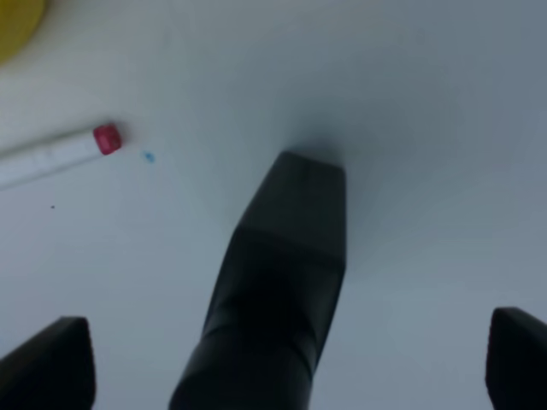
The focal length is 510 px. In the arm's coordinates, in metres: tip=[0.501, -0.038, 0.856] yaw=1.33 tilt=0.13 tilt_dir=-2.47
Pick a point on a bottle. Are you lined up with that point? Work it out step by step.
Bottle: at (273, 290)
Where the gripper would land: (293, 337)
Error right in the picture: about -0.006 m
Error up in the picture: about 0.003 m
Picture right, in the arm's axes = (cos(yaw), sin(yaw)) = (cos(1.33), sin(1.33)) = (0.238, 0.971)
Picture up, in the arm's axes = (-sin(yaw), cos(yaw)) = (-0.971, 0.238)
Move = error right * picture right + error up * picture up = -0.006 * (0.238, 0.971) + 0.003 * (-0.971, 0.238) = (-0.004, -0.005) m
Target = tip + move = (0.501, -0.038) + (-0.004, -0.005) = (0.497, -0.043) m
Length of the move = sqrt((-0.004)^2 + (-0.005)^2) = 0.006 m
Lined up (within 0.02 m)? 0.006 < 0.02, so yes
